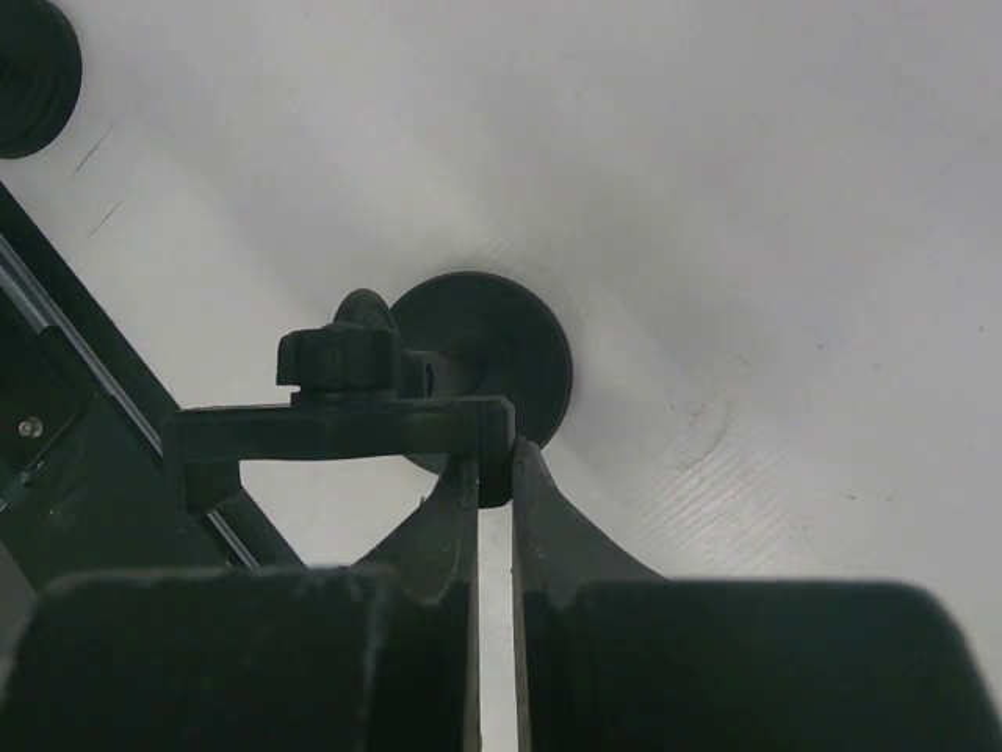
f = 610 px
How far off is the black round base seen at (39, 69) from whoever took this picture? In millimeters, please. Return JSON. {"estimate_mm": 397}
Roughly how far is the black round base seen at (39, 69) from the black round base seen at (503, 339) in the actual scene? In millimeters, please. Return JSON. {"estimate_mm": 360}
